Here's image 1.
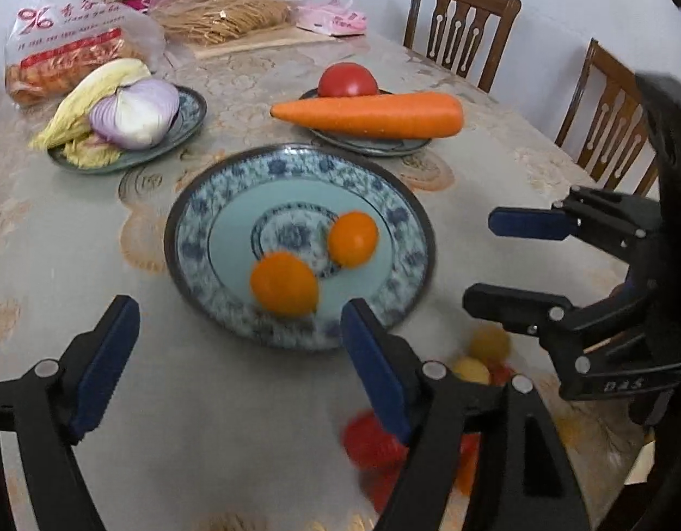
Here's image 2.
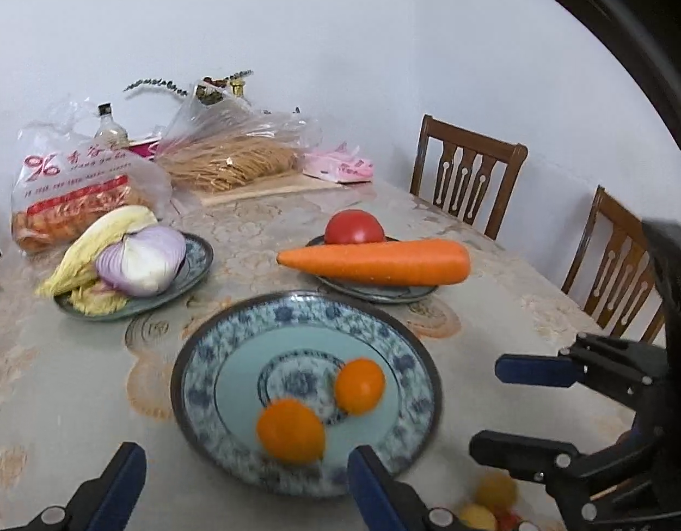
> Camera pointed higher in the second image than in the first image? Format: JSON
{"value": "yes"}
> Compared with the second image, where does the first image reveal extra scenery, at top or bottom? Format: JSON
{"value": "bottom"}
